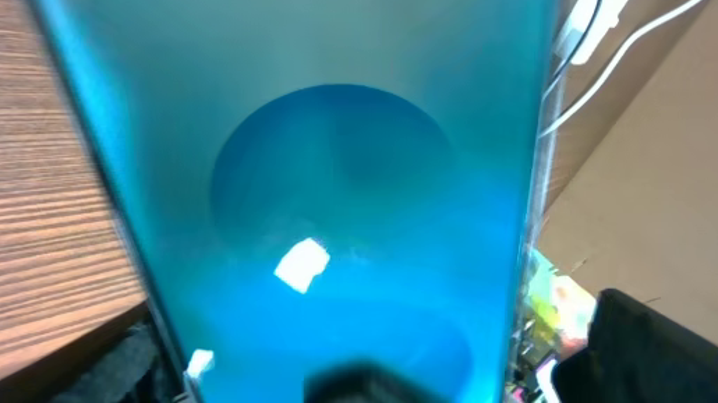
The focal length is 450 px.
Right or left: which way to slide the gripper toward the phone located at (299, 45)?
I'm going with left.
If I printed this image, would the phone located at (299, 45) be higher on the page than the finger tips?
Yes.
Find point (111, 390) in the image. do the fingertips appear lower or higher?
In the image, the fingertips appear higher than point (111, 390).
